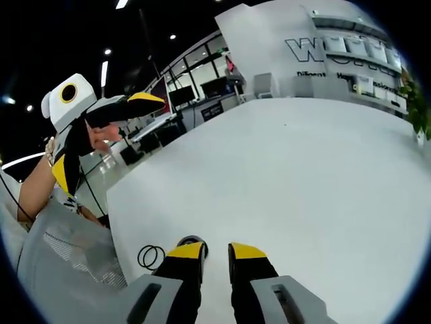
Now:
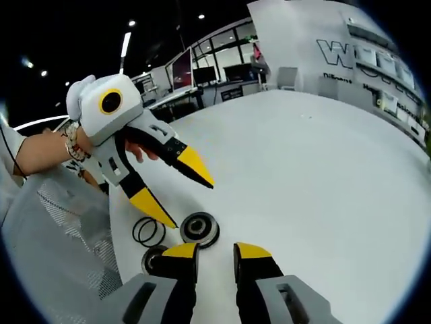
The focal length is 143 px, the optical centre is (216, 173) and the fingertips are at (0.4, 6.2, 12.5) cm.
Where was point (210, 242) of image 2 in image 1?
[204, 256]
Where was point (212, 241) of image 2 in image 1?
[205, 257]
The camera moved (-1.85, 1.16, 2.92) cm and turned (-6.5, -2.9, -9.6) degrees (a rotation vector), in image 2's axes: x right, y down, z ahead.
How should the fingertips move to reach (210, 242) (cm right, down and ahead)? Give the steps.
In image 1: (204, 256)
Lens distortion: too large to triangulate
Depth ≈ 13.5 cm
Right of the camera ≈ -0.6 cm
Down from the camera ≈ 7.1 cm
Offset = (right, down, depth) - fingertips = (-0.6, 7.1, 13.5) - (0.4, 6.2, 12.5) = (-1.0, 0.9, 1.0) cm
Is that point where the fingertips would close? maybe
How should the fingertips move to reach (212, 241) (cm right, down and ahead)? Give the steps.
In image 1: (205, 257)
Lens distortion: too large to triangulate
Depth ≈ 13.6 cm
Right of the camera ≈ -0.4 cm
Down from the camera ≈ 7.0 cm
Offset = (right, down, depth) - fingertips = (-0.4, 7.0, 13.6) - (0.4, 6.2, 12.5) = (-0.8, 0.8, 1.1) cm
Is that point where the fingertips would close? maybe
